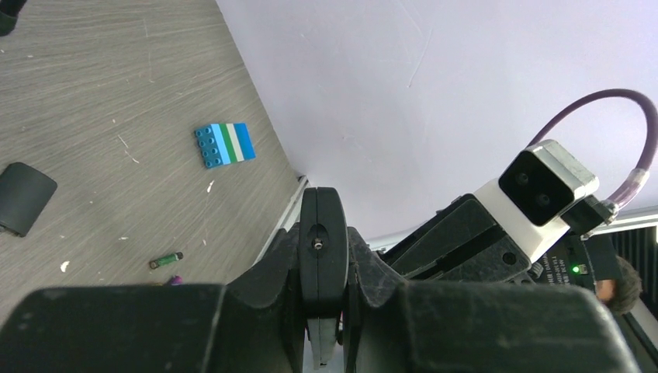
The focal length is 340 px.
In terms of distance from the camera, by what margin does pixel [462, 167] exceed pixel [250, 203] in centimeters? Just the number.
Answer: 16.3
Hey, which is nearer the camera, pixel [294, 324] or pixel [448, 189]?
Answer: pixel [294, 324]
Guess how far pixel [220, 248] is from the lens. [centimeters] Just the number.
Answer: 50.8
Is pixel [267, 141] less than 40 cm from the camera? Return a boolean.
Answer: False
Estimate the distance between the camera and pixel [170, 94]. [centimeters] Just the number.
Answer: 48.5
